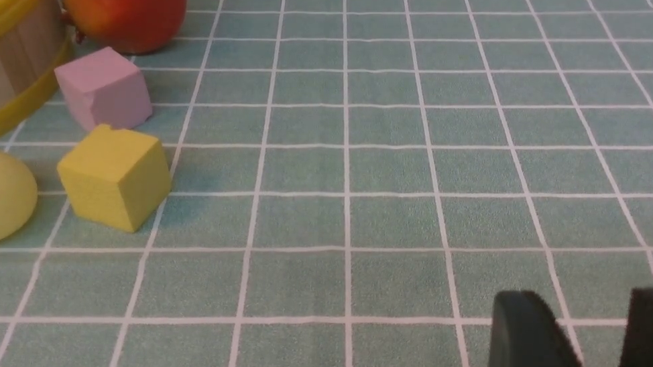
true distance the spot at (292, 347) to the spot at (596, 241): 158 millimeters
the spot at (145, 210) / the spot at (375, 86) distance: 171 millimeters
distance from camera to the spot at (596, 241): 298 millimeters
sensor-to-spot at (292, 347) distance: 259 millimeters
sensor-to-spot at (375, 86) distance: 401 millimeters
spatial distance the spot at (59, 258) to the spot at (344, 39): 249 millimeters
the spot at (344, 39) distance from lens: 445 millimeters
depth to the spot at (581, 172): 335 millimeters
